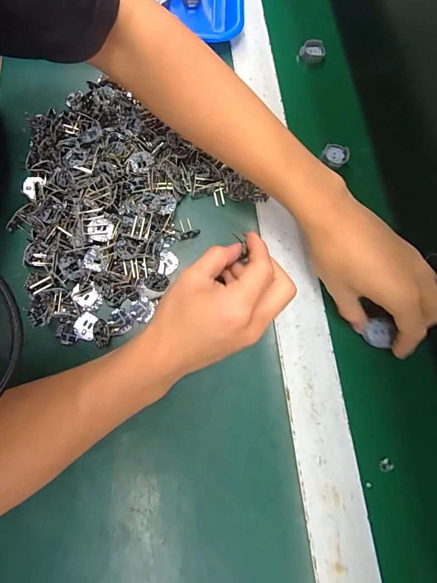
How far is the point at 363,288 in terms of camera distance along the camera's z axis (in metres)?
0.306

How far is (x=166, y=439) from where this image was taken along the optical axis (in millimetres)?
332

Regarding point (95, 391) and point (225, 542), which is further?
point (225, 542)

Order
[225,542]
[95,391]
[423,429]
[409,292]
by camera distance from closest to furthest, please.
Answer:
[95,391]
[409,292]
[225,542]
[423,429]

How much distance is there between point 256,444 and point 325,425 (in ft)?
0.203

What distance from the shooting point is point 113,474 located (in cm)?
31.9

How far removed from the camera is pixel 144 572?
1.035 ft

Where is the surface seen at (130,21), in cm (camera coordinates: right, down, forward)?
(-6.5, -20.8, 21.1)

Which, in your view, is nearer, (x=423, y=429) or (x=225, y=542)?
(x=225, y=542)

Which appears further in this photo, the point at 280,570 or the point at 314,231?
the point at 280,570

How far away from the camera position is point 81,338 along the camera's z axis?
1.042ft

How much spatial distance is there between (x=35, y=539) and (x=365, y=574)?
25.7cm

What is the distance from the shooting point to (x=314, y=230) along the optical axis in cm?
29.7

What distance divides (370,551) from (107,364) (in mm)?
250

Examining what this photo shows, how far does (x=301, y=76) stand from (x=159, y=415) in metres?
0.422

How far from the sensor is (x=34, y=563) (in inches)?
11.71

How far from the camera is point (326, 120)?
0.399m

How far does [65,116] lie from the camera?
0.326 m

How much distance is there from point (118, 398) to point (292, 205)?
0.205 m

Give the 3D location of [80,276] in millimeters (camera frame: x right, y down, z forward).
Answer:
(-130, -17, 301)

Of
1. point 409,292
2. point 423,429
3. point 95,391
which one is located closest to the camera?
point 95,391

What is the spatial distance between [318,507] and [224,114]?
0.327 m

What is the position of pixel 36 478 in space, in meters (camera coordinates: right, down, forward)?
(-0.136, 0.131, 0.263)
